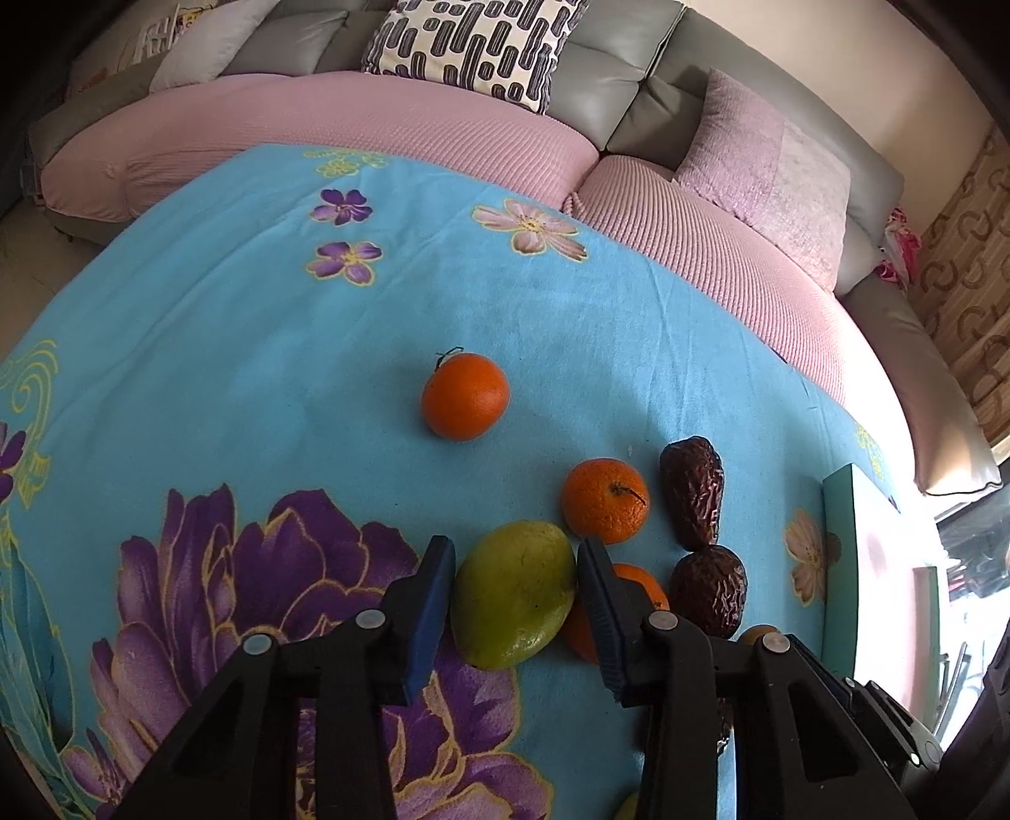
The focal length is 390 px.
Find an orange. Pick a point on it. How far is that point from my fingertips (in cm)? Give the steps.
Where the fingertips would meet: pixel (510, 545), depth ≈ 13.1 cm
Orange: pixel (464, 397), depth ≈ 14.1 cm
Forward = object depth - fingertip depth = 14.1 - 13.1 = 1.0 cm
Right of the fingertips ≈ -1.7 cm
Down from the fingertips ≈ -5.2 cm
Total distance = √(forward² + right² + down²) = √(1.0² + (-1.7)² + (-5.2)²) = 5.6 cm
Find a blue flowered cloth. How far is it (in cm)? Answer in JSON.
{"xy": [222, 459], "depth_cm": 11.6}
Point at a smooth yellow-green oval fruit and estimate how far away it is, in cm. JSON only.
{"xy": [513, 590], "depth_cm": 10.6}
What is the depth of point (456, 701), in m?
0.11
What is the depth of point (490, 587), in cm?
10.7
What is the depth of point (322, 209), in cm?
19.7
